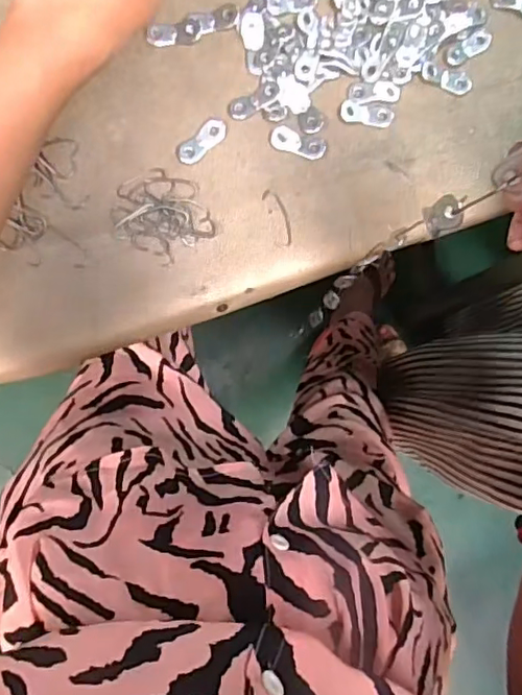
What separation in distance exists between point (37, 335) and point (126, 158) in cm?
13.1

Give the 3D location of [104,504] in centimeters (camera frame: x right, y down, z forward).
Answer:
(-10.7, 10.7, 40.6)

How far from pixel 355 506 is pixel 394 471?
16.5 cm

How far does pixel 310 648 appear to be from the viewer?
290mm

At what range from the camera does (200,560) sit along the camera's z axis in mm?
349

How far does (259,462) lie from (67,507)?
18.8 cm

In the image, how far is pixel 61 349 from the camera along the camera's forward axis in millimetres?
386

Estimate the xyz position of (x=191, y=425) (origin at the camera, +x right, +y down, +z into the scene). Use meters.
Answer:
(-0.065, 0.073, 0.558)

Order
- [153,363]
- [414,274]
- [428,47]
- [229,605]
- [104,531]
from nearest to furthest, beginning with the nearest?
[229,605] → [104,531] → [428,47] → [153,363] → [414,274]

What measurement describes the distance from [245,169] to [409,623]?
1.017 feet

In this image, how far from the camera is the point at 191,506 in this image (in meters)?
0.408

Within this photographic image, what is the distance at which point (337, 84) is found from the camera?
16.46 inches

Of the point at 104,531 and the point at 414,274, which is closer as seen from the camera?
the point at 104,531

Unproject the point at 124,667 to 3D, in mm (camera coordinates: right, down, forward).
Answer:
(-55, 128, 237)

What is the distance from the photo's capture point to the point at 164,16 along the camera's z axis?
40.7 cm

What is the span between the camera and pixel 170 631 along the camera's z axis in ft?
0.880

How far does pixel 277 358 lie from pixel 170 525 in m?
0.832

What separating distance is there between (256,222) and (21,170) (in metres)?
0.161

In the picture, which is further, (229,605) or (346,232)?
(346,232)

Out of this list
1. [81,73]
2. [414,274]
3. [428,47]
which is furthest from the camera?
[414,274]

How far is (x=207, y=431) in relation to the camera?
569 mm

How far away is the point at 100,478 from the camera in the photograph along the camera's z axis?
0.421m

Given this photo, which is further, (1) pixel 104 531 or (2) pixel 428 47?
(2) pixel 428 47
